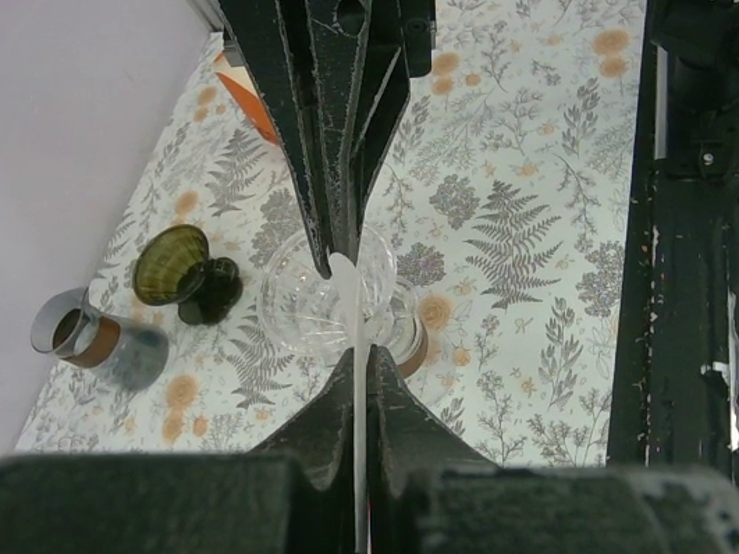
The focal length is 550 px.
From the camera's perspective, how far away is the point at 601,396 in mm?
470

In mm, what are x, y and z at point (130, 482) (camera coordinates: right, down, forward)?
(-15, 12, 33)

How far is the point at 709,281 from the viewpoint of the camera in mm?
476

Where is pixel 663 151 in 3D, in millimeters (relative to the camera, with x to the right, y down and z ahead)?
(299, -128, 553)

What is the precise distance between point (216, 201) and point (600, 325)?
531mm

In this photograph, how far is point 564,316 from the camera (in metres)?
0.514

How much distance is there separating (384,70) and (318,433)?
0.439ft

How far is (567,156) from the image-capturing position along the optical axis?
59.2 centimetres

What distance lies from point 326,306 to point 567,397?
24.1 centimetres

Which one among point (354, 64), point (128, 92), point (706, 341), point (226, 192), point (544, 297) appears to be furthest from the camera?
point (128, 92)

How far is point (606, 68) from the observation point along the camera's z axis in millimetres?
625

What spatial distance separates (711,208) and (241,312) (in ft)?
1.682

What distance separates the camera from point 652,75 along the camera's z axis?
0.597 m

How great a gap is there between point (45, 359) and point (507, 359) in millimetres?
623

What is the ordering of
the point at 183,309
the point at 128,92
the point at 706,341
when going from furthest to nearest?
1. the point at 128,92
2. the point at 183,309
3. the point at 706,341

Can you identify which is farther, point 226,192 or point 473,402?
point 226,192

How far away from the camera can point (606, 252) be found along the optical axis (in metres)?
0.527

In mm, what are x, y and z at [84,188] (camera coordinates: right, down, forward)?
(-415, -128, 794)

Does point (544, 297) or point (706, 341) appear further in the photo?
point (544, 297)

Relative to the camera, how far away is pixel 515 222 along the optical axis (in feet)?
1.901

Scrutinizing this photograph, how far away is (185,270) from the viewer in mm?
685

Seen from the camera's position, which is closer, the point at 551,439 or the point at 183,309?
the point at 551,439

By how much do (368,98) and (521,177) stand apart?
1.507 ft
